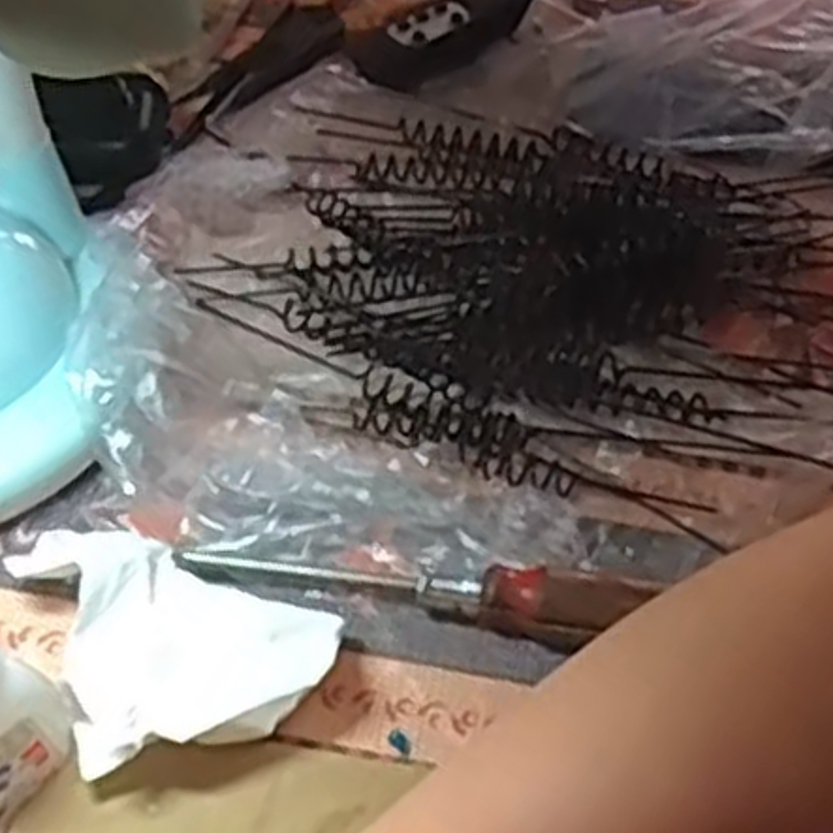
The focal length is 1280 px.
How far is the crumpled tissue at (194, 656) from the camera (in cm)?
36.6
